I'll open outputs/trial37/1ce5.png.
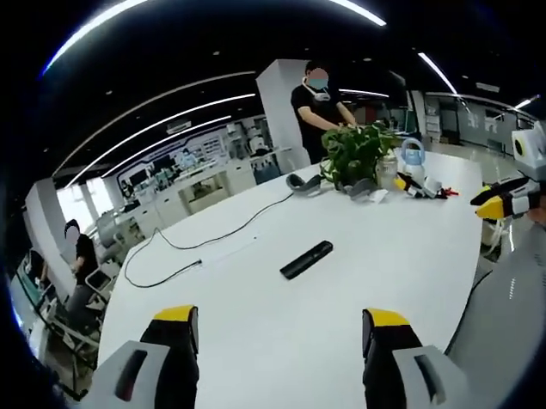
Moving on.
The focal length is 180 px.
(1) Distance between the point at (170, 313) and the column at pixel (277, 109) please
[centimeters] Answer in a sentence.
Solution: That's roughly 268.9 cm.
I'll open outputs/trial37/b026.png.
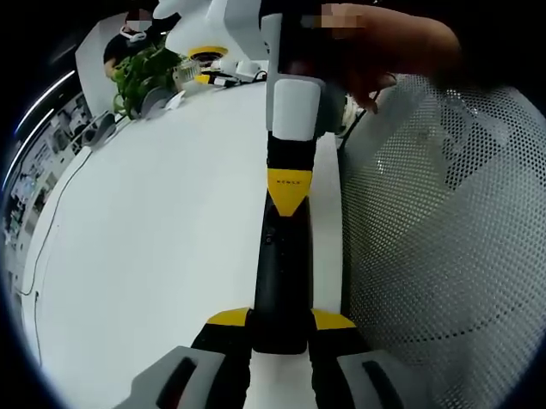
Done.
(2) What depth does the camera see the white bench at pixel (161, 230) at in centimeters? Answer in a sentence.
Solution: It's roughly 16.4 cm from the lens.
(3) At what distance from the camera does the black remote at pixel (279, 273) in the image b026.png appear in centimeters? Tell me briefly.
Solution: Looks like 12.4 cm.
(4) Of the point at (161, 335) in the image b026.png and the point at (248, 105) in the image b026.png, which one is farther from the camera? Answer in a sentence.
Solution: The point at (248, 105) in the image b026.png is the more distant one.
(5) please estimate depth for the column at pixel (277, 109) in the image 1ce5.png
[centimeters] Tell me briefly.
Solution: Approximately 235.4 cm.
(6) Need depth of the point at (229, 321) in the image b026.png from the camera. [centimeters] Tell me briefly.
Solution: Looks like 8.1 cm.
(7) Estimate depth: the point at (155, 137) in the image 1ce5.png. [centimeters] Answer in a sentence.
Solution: Its depth is about 343.5 cm.
